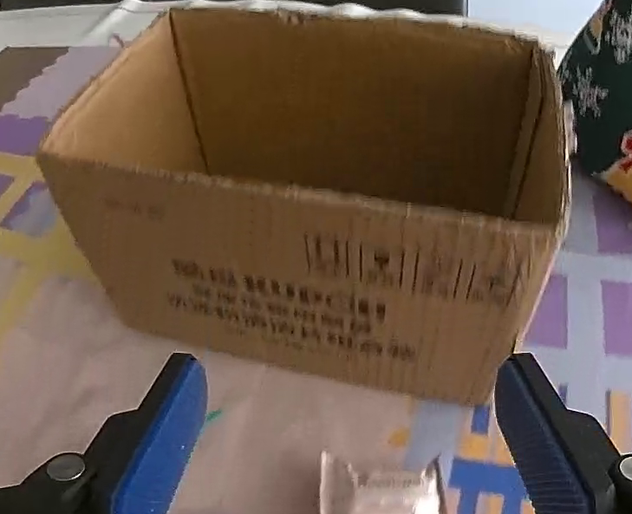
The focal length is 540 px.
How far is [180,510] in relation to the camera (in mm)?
254

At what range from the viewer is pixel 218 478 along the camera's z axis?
26.6cm

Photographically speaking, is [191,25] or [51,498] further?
[191,25]

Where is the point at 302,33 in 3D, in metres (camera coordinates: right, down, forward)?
(-0.009, -0.129, 0.290)

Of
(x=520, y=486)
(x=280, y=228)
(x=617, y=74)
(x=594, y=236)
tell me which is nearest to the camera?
(x=280, y=228)

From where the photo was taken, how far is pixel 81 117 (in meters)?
0.247

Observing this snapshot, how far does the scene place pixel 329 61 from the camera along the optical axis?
29.9cm

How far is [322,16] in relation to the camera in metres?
0.281

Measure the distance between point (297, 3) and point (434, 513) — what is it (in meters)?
0.617

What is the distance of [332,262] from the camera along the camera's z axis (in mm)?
209

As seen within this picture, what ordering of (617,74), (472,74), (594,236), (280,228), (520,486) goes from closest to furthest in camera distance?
(280,228) < (520,486) < (472,74) < (617,74) < (594,236)

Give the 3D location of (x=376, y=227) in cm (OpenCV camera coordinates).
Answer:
(2.1, -1.0, 18.5)

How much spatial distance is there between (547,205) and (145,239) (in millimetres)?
178

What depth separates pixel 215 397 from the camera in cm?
29.9

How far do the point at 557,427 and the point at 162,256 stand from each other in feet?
0.654

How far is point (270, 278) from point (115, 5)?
692mm

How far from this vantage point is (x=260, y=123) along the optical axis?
35.3 cm

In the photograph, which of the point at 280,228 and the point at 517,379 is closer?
the point at 517,379

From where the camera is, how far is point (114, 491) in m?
0.076

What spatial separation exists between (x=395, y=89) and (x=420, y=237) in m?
0.151

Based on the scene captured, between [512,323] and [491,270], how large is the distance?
36 mm

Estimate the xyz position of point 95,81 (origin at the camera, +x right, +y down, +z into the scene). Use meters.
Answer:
(-0.117, -0.089, 0.252)

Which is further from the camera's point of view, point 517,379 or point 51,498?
point 517,379
